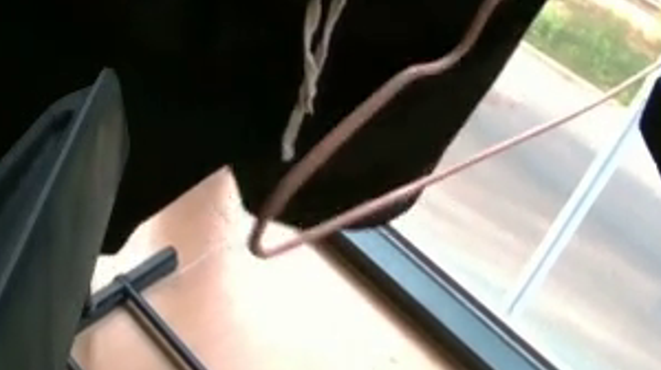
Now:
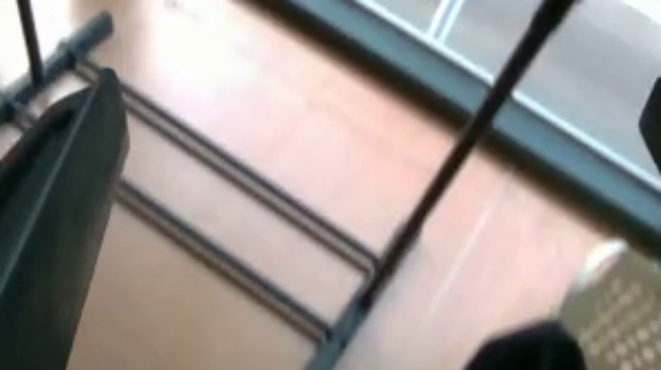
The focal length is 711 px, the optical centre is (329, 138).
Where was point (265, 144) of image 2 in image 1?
out of view
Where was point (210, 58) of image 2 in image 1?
[270, 311]
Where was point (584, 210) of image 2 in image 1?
out of view
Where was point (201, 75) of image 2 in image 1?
[257, 330]
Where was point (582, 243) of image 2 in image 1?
out of view
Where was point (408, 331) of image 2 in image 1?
out of view
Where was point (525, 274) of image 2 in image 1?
out of view
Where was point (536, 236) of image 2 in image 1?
out of view
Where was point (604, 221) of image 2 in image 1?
out of view
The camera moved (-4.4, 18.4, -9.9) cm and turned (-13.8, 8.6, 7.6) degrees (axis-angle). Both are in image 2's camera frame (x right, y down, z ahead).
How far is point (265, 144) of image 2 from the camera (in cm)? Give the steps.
Match in image 1: out of view, so can't triangulate
Depth ≈ 133.1 cm
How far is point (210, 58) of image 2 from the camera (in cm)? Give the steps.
Match in image 1: (270, 311)
Lens distortion: small
With the camera's turn undone = (270, 311) rotated by (13.8, -8.6, -7.6) degrees = (176, 152)
Disparity in y = 152 - 58 = 94 px
Pixels from centre = 152 - 138 = 14 px
Depth = (focal length * move down - pixels from centre * move ahead) / disparity = (711 * 18.4 - 14 * (-9.9)) / 94 = (13082.4 - (-138.6)) / 94 = 13221 / 94 = 140.6 cm
